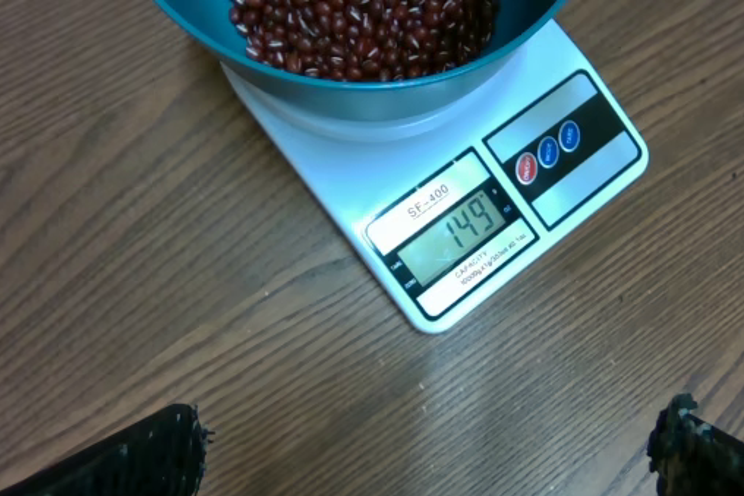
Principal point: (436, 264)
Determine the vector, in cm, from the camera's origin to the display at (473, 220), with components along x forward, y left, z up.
(22.8, -1.8, 2.1)
